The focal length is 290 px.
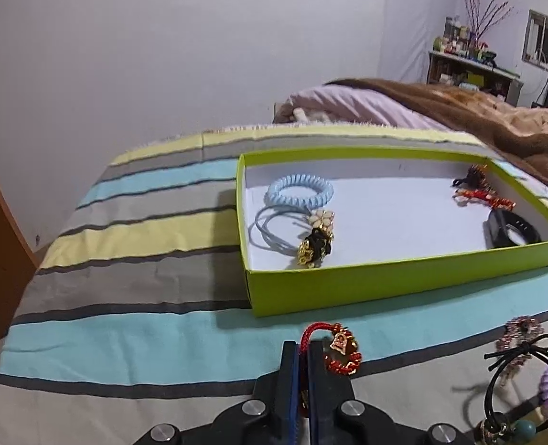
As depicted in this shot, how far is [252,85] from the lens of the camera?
50.25 inches

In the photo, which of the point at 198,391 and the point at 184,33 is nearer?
the point at 198,391

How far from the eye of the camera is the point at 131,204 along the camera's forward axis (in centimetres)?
26.6

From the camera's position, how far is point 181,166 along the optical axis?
324 millimetres

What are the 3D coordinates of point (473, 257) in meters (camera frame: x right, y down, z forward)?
(0.118, 0.017, 0.145)

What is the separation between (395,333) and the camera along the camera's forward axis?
0.14 metres

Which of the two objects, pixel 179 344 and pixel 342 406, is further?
pixel 179 344

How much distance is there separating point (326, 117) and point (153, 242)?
0.56 meters

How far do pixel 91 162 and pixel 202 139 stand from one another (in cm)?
90.5

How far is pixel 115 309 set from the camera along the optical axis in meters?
0.16

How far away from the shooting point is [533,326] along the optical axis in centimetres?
12.4

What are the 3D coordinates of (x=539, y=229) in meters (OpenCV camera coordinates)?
(0.257, -0.007, 0.200)

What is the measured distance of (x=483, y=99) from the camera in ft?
3.08

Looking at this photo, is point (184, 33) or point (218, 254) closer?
point (218, 254)

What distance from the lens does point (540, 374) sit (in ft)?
0.33

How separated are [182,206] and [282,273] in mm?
151

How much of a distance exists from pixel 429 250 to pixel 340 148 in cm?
12.6

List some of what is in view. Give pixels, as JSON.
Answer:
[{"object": "red bracelet", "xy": [339, 353]}]
